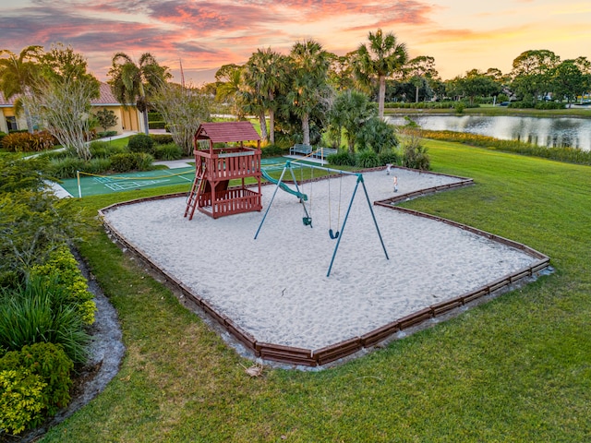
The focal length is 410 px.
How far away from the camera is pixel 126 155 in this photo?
22766 millimetres

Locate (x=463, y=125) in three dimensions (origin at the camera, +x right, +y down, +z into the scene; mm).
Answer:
(22345, -12866, 54625)

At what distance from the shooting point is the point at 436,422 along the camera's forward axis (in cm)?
493

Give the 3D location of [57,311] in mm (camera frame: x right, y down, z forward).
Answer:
(-3895, 1475, 6711)

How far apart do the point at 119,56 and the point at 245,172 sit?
92.4ft

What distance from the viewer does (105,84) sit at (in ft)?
157

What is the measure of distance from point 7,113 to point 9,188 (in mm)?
34267

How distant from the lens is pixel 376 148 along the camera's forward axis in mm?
23109

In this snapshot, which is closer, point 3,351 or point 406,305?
point 3,351

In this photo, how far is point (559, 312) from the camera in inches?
295

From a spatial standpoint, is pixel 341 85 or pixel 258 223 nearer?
pixel 258 223

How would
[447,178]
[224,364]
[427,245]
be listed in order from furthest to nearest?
[447,178] → [427,245] → [224,364]

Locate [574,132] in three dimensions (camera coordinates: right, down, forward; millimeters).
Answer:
(29807, -9509, 43719)

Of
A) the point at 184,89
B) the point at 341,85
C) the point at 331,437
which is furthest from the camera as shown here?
the point at 341,85

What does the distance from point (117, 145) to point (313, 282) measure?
2860cm

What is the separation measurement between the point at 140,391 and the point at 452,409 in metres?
4.10

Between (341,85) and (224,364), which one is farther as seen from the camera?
(341,85)

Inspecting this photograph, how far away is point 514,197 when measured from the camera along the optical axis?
51.1 ft

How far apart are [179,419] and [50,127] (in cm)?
2500

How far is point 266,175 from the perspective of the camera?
14273mm

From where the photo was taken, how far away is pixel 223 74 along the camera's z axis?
7369 cm

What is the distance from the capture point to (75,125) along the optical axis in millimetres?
24391

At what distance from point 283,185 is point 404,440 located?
936 centimetres
